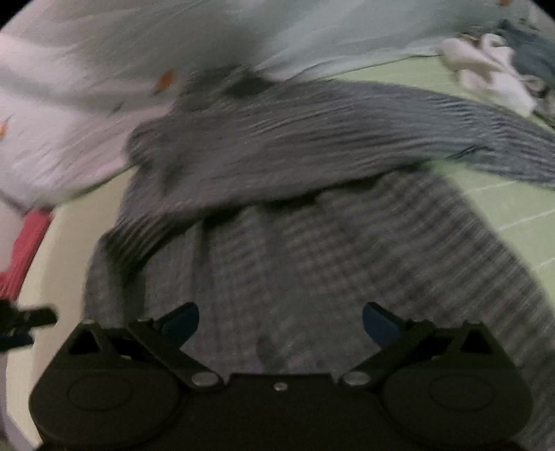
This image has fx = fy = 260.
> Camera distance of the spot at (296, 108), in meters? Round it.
0.31 m
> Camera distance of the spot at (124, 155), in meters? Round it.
0.42 m
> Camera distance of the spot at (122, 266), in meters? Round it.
0.25 m
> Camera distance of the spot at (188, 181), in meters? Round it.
0.28 m
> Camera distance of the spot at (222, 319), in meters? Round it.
0.19 m
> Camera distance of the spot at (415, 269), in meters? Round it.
0.16 m
